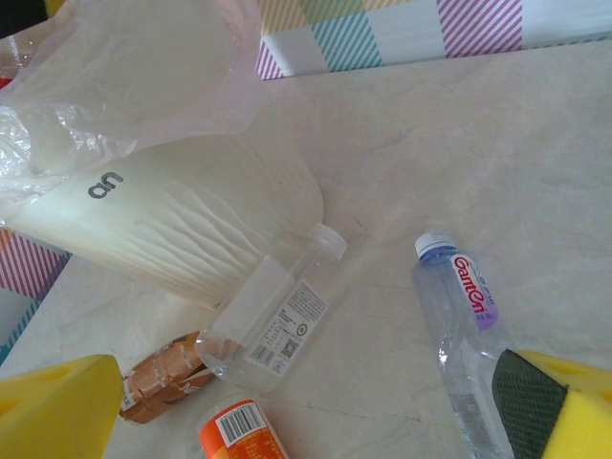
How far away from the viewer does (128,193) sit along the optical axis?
0.809 feet

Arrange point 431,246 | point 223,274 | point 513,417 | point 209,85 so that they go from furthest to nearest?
point 223,274
point 431,246
point 209,85
point 513,417

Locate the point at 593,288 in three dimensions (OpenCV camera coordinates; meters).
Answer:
(0.228, 0.045, 0.291)

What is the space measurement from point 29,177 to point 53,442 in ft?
0.596

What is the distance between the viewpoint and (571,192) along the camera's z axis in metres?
0.333

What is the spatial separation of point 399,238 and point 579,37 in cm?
30.8

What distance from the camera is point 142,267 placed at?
0.316 m

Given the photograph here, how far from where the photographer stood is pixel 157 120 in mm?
210

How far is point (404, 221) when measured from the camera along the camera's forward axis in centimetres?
39.4

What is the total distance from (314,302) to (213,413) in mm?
159

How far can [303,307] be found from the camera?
34.6 cm

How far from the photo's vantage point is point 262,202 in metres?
0.334

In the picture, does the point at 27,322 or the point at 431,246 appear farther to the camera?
the point at 27,322

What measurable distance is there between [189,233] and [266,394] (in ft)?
0.595

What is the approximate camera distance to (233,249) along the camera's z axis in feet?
1.100

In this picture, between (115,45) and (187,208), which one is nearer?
(115,45)

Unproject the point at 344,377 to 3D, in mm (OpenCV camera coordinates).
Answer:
(39, 134, 342)
